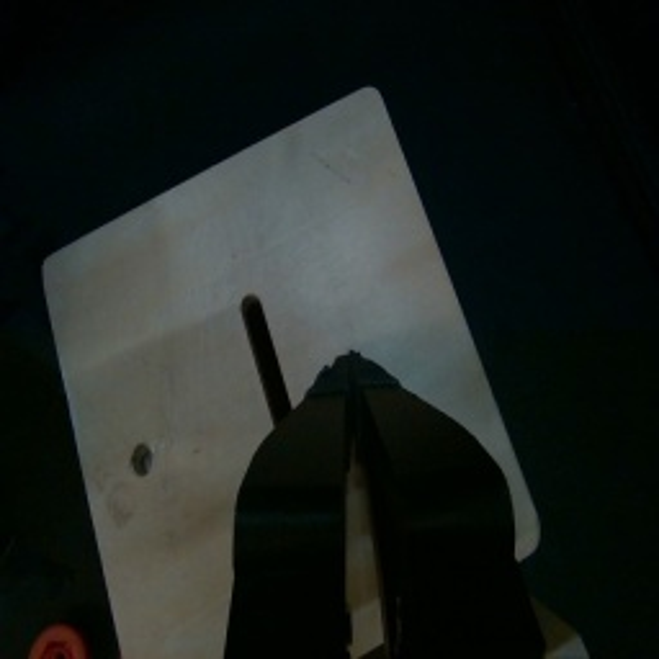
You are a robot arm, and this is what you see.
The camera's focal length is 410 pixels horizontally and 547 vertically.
Length of the straight line joining the point at (199, 631) and the box at pixel (284, 335)? Answer in a sentence.
Answer: I'd say 8.3 cm.
Of the point at (212, 263) and the point at (580, 269), which lies nearer to the camera? Answer in a sentence.
Answer: The closer one is the point at (212, 263).
Give me the range from the camera to the point at (199, 631). Answer in a sentence.
Answer: It's roughly 13.9 cm from the lens.
Using depth, how far is the point at (364, 307) from the point at (212, 263)? Tell me briefly.
Answer: approx 6.3 cm
Are the camera and the point at (281, 353) less than 8.4 cm apart? True or false?
Answer: false
How much is the distance from the point at (382, 397) to the point at (580, 269)? Tell me briefly.
Answer: approx 23.8 cm
Check whether the distance from the camera to the box at pixel (284, 335) exceeds 30 cm. True or false?
Answer: false
